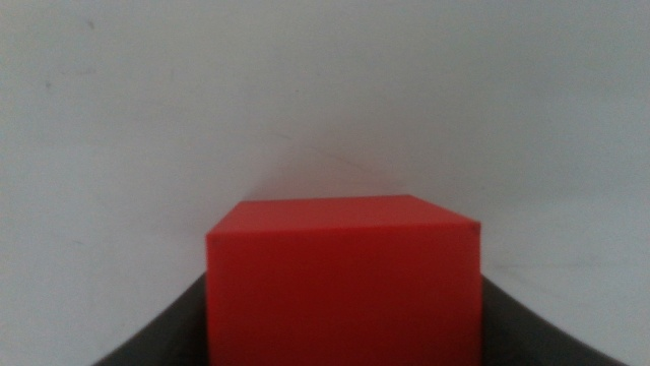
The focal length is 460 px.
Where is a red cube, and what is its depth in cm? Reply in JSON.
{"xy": [343, 275], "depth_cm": 9.1}
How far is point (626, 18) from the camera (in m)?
0.140
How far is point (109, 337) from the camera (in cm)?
13.5
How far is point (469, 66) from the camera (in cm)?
13.7
